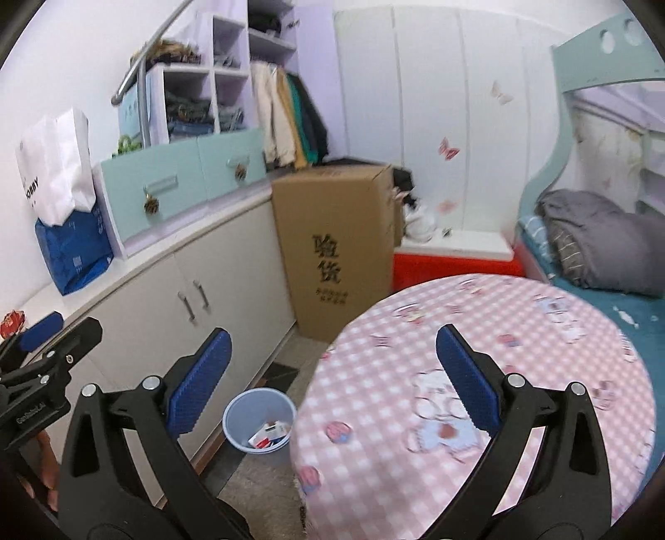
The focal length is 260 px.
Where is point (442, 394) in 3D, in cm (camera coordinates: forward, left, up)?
(25.4, -12.9, -16.5)

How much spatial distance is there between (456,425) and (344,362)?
0.17m

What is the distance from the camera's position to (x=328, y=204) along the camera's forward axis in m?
0.94

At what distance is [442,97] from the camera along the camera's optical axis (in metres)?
1.17

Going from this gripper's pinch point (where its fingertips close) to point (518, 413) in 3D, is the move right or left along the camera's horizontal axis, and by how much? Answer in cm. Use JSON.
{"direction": "right", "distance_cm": 5.2}

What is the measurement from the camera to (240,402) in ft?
2.38

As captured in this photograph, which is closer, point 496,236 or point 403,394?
point 403,394

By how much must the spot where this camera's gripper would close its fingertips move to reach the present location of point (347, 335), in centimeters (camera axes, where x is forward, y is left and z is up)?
(24.0, -1.8, -8.2)

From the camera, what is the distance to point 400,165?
1447 mm

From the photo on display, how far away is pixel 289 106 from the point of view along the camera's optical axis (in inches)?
41.66

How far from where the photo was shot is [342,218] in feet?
3.12

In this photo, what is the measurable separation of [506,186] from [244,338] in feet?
5.29

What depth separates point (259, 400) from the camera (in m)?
0.77

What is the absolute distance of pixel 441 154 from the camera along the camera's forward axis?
4.361 feet

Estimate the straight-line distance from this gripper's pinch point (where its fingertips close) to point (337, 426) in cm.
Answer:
18.4

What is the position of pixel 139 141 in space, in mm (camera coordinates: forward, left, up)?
(630, 674, 398)

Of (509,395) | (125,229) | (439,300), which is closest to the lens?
(509,395)

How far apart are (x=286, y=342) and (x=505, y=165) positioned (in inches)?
63.44

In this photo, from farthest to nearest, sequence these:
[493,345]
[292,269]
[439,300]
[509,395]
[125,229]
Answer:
[292,269] → [125,229] → [439,300] → [493,345] → [509,395]

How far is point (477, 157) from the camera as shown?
1251mm

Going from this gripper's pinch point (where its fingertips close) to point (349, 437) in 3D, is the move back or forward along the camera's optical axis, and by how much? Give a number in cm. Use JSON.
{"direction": "forward", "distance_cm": 9.3}

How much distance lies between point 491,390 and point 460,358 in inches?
0.99

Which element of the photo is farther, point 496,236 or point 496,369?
point 496,236

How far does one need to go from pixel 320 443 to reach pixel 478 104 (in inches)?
63.65

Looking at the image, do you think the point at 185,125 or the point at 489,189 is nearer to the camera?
the point at 185,125

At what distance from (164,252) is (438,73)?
1.57 meters

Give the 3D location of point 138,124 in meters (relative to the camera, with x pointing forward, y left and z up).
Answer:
(0.602, 0.678, 0.453)
